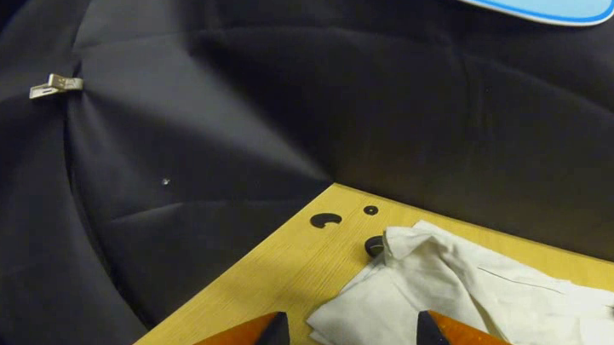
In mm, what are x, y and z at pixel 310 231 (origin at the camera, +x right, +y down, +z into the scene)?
(3, 89, 360)

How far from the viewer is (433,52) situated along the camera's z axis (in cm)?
25.0

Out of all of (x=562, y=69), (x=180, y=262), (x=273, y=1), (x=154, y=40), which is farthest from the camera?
(x=180, y=262)

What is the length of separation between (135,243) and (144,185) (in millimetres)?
140

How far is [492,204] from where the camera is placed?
325 mm

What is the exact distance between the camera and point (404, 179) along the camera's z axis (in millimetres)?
392

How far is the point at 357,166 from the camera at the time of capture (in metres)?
0.425

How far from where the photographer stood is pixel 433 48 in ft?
0.812

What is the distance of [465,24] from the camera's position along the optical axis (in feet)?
0.689

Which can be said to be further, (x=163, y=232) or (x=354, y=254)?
(x=163, y=232)

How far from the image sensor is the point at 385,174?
406mm

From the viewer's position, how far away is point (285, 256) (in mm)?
304

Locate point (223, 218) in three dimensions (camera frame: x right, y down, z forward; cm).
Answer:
(-16.7, 9.8, 51.4)

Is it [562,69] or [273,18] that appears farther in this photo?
[273,18]

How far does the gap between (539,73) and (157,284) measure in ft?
2.406

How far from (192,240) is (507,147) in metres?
0.560

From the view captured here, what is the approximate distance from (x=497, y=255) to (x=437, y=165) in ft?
0.560

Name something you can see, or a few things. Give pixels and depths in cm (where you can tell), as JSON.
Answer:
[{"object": "metal clip", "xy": [56, 86]}, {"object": "white trousers", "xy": [492, 299], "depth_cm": 20.3}, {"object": "black cloth wall", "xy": [407, 120], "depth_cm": 32.5}]
